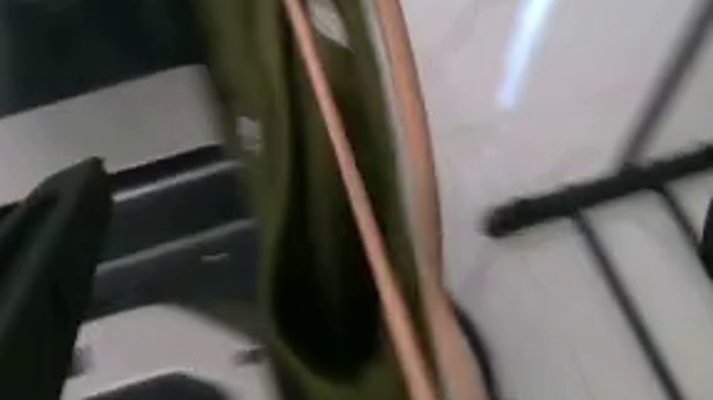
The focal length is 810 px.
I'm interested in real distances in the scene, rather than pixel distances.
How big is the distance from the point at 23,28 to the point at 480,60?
100.2 centimetres

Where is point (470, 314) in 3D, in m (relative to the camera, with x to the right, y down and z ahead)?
(0.156, 0.157, 1.109)

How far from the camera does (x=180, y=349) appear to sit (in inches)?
13.70

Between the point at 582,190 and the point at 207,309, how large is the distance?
3.018 feet

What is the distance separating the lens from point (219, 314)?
0.36 metres

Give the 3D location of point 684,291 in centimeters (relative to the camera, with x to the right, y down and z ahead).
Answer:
(46.4, 13.0, 113.9)

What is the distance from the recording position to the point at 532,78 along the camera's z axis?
1.32m

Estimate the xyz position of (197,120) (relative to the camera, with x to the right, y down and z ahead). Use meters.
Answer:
(-0.078, -0.039, 0.388)

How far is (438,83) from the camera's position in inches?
51.32

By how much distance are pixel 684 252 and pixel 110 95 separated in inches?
38.62

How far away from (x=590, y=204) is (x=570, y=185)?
42 millimetres

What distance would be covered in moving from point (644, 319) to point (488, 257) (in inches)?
9.11

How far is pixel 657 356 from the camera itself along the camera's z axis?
1086 millimetres

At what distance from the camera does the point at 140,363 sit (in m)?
0.35

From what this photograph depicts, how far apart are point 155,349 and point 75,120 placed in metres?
0.12

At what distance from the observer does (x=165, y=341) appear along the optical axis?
0.35 m

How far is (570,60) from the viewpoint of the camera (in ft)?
4.39

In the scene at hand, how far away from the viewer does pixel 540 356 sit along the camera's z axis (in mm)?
1088
